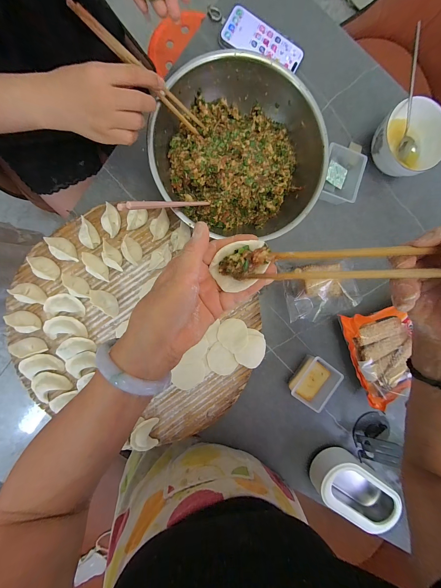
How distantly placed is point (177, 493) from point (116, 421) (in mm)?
250

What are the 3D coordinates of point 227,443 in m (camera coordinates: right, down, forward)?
(0.015, 0.301, 0.473)

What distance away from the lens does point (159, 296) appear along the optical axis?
0.616 ft

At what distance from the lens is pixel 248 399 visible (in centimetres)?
47.6

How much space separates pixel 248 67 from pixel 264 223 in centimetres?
22.7

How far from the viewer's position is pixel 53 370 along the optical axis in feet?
1.31

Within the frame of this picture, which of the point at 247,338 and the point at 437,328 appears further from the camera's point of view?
the point at 247,338

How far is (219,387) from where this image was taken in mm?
448

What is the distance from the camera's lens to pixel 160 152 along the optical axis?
1.210ft

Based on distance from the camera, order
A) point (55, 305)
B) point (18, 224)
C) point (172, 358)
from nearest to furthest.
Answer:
point (172, 358) < point (55, 305) < point (18, 224)

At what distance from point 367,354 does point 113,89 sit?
57.8 cm

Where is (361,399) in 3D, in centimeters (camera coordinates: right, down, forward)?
(30.2, 22.6, 50.5)

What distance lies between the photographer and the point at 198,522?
0.30 metres

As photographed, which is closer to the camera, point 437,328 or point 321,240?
point 437,328

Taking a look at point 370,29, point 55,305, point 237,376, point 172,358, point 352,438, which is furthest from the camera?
point 370,29

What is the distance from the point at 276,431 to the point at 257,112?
0.61 metres

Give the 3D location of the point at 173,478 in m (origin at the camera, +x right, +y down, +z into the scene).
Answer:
(-0.079, 0.308, 0.391)

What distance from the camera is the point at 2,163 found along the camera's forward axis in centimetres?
58.6

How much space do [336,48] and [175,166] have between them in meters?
0.40

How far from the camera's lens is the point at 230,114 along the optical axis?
16.17 inches

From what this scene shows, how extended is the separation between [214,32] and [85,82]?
0.31m

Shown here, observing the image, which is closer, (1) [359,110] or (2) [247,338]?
(2) [247,338]

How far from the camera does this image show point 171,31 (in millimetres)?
669
